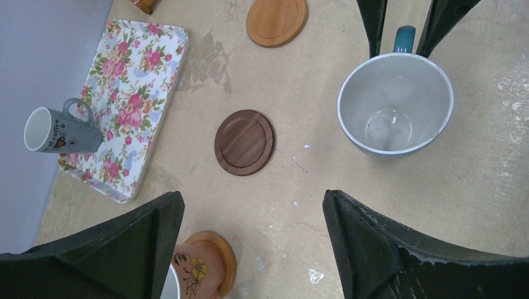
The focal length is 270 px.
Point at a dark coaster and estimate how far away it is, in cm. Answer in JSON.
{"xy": [245, 138], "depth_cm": 35.9}
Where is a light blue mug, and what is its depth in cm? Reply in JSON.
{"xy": [57, 133], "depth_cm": 39.9}
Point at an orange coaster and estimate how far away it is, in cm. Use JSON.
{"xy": [276, 18], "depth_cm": 37.0}
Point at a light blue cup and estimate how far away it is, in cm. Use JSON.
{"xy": [395, 98], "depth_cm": 26.8}
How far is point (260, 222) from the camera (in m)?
0.339
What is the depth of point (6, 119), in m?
0.459
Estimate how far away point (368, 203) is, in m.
0.295
